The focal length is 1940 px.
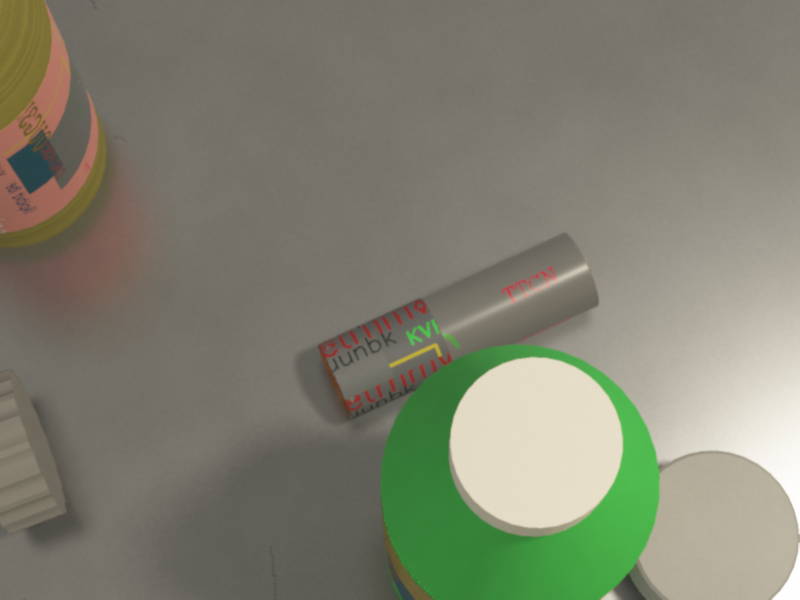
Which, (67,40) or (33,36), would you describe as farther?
(67,40)

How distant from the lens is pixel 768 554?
1.552 ft

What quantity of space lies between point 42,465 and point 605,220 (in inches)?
6.27

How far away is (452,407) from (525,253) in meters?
0.133

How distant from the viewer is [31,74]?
0.426 meters

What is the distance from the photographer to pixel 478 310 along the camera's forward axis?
48.6 cm

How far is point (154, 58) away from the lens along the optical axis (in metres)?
0.524

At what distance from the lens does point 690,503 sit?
47.6 cm

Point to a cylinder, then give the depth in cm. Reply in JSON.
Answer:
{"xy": [718, 532], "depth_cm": 47.4}

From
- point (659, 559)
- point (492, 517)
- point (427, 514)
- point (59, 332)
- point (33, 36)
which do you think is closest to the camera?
point (492, 517)

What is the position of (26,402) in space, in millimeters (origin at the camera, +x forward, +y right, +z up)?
(486, -93, -26)

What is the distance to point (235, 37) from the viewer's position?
52.6cm

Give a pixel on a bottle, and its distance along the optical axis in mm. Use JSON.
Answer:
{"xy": [517, 481], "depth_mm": 337}

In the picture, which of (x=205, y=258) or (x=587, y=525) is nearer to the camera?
(x=587, y=525)

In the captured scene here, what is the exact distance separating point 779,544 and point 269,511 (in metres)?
0.128

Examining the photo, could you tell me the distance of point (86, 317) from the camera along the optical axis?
0.508 meters

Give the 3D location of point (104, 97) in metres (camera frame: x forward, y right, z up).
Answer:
(0.522, -0.079, 0.054)

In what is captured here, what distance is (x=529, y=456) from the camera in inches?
13.31

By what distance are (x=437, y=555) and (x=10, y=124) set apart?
5.61 inches
